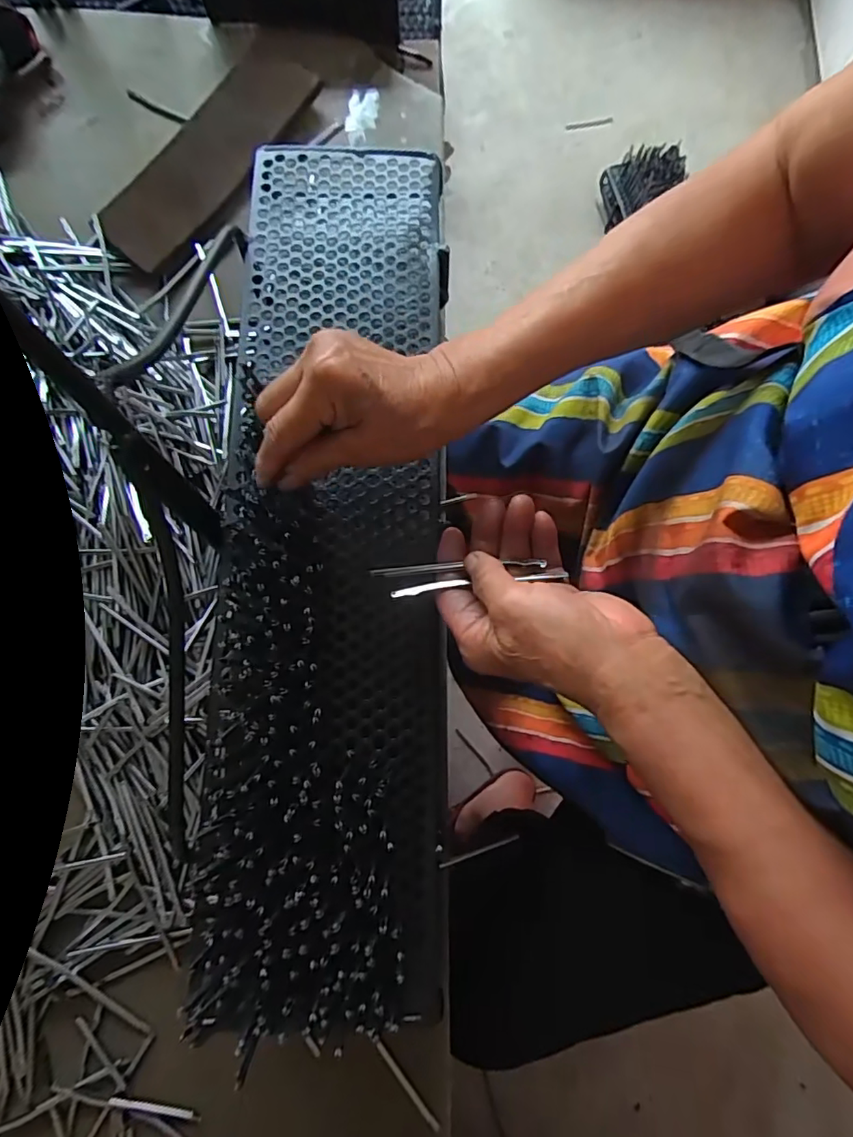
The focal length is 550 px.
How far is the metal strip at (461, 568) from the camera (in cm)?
33.3
